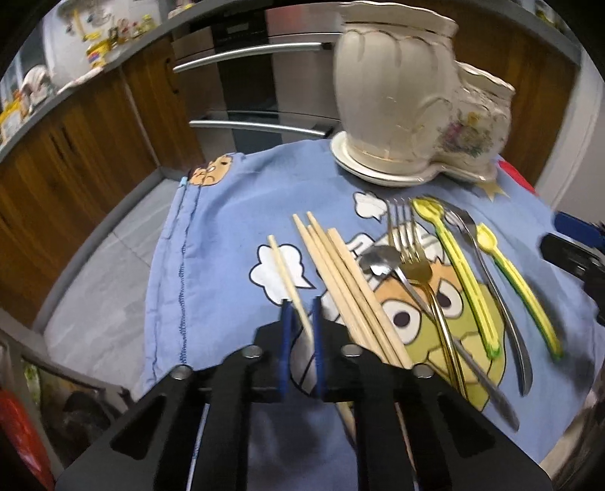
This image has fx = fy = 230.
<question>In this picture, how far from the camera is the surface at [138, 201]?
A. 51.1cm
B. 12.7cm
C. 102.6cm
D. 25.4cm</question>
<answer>C</answer>
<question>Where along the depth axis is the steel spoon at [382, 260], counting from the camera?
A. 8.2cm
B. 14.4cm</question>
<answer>B</answer>
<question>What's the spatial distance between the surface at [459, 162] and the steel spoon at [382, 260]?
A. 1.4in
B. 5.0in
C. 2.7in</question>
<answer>B</answer>
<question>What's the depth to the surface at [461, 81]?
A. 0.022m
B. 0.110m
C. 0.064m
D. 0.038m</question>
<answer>B</answer>
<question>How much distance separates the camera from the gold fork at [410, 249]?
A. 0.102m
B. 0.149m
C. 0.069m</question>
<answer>B</answer>
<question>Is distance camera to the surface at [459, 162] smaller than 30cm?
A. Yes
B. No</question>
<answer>A</answer>
